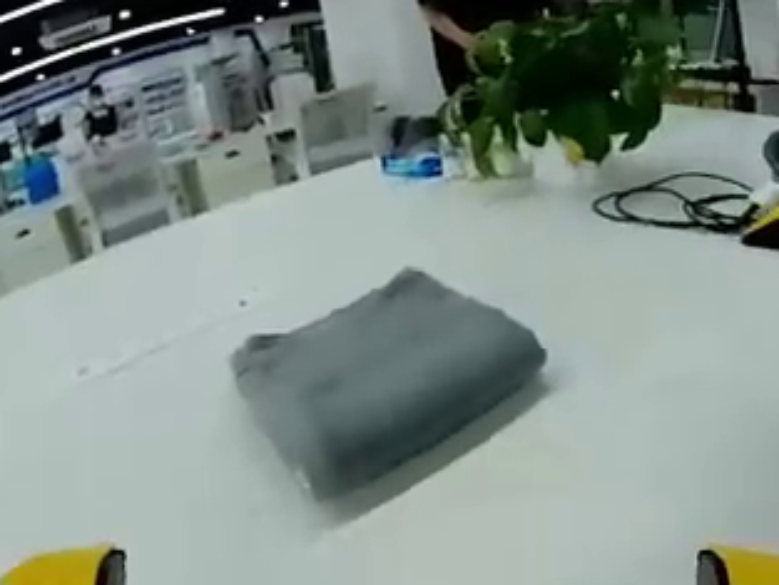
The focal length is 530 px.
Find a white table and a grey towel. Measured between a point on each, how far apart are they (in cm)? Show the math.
White table: at (153, 533), depth ≈ 27.9 cm
Grey towel: at (387, 374), depth ≈ 34.8 cm
Offset across the image ≈ 17.6 cm
Depth offset = 34.8 - 27.9 = 6.9 cm
Total distance = √(offset across the image² + depth offset²) = √(17.6² + 6.9²) = 18.9 cm
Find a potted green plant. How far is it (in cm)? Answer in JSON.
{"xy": [556, 85], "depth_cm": 69.1}
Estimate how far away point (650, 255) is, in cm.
54.7
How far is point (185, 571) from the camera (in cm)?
25.2
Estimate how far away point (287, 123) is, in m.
2.832
